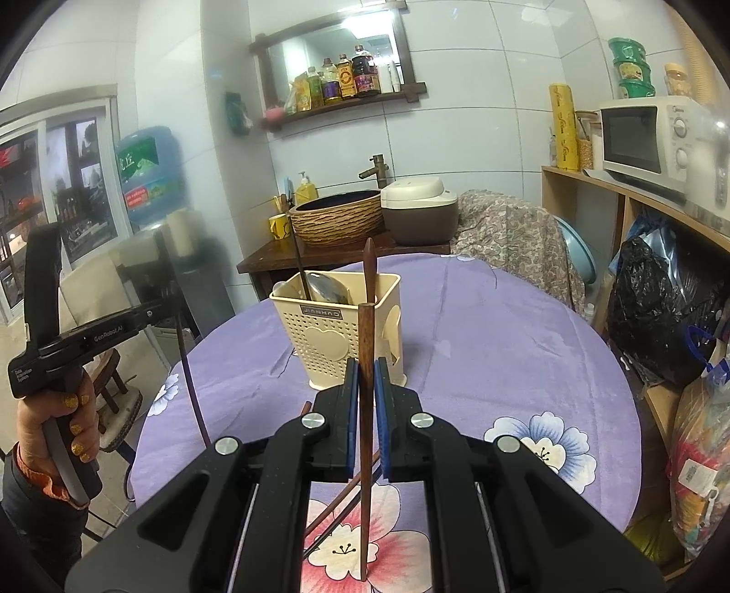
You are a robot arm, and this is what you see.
Q1. Is the spot at pixel (533, 91) less than 2000 mm from the camera?
A1. Yep

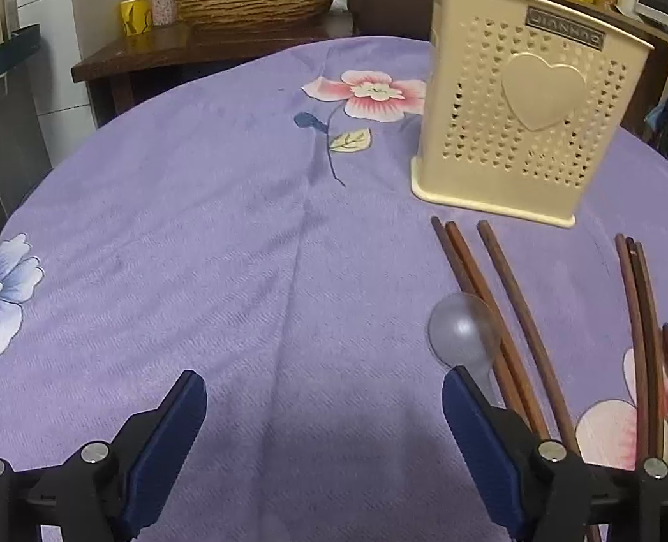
Q2. Is the spot at pixel (400, 138) less than 770 mm from the camera?
A2. Yep

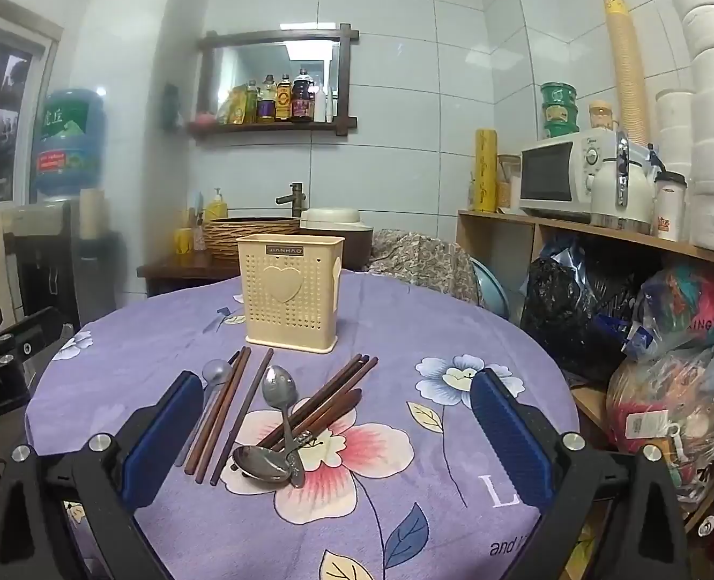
Q3. Is the spot at pixel (305, 5) less than 800 mm from the camera?
A3. Nope

